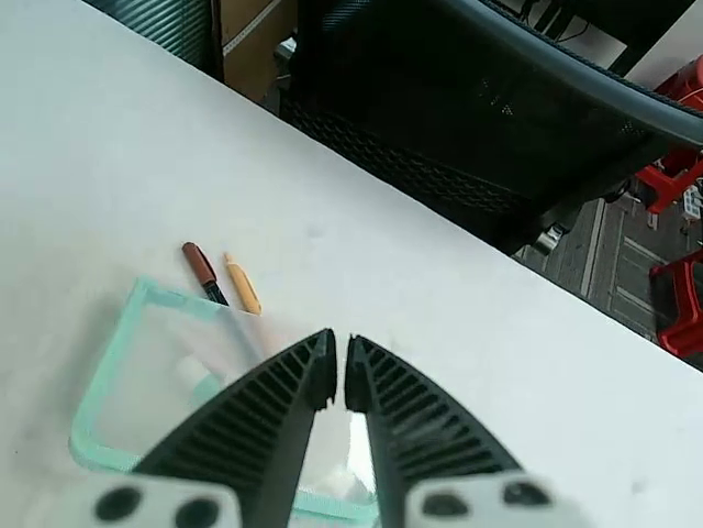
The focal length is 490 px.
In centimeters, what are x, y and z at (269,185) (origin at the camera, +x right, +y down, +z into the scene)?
(-8.9, -7.6, 48.0)

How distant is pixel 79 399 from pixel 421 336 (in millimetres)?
270

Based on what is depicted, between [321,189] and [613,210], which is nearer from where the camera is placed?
[321,189]

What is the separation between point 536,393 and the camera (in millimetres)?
452

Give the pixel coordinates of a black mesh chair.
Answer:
(494, 122)

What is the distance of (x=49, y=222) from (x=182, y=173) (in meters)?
0.116

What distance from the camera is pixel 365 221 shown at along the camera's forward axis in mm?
491

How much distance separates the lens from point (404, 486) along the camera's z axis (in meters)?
0.083

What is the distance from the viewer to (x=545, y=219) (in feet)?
2.276

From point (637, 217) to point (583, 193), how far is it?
138.8cm

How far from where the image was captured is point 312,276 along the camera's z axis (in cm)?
44.4

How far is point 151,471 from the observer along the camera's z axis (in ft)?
0.277

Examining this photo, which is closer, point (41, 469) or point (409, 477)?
point (409, 477)

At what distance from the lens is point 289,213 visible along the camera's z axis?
0.470 meters

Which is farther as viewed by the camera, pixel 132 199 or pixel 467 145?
pixel 467 145

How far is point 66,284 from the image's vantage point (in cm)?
37.6

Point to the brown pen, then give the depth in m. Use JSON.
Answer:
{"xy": [201, 266], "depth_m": 0.408}

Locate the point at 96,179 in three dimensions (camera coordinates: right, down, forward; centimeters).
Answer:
(-22.9, -7.3, 42.9)

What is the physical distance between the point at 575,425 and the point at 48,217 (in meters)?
0.482
